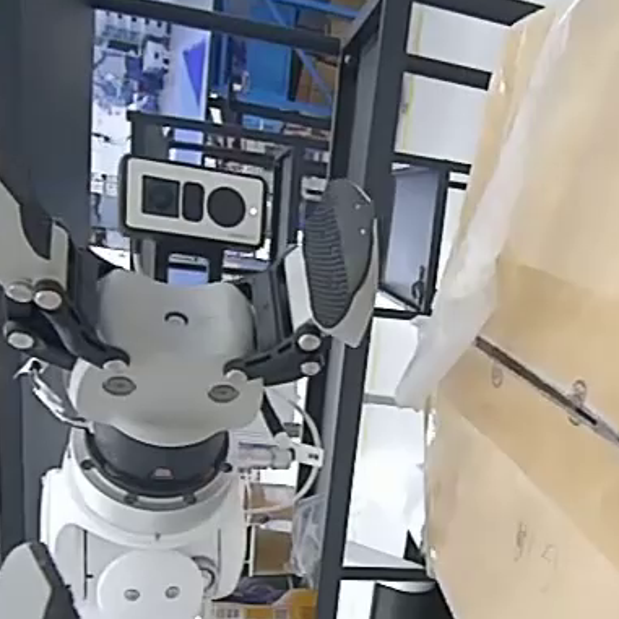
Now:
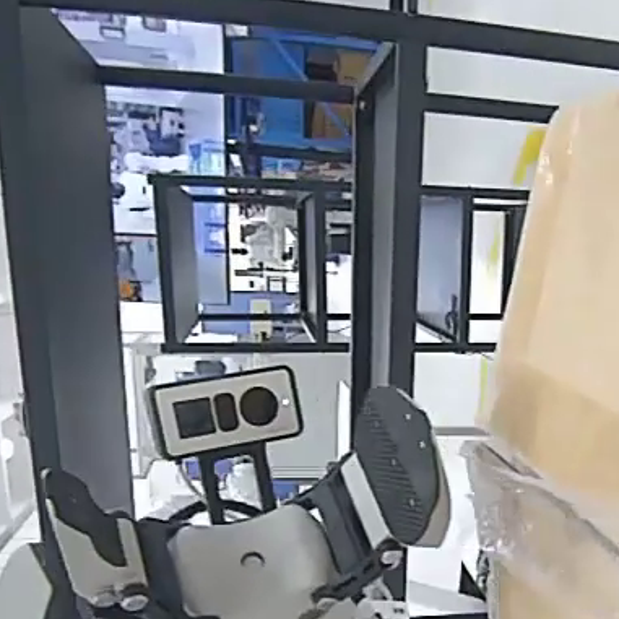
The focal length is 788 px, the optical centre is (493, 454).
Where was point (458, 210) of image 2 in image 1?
[433, 183]
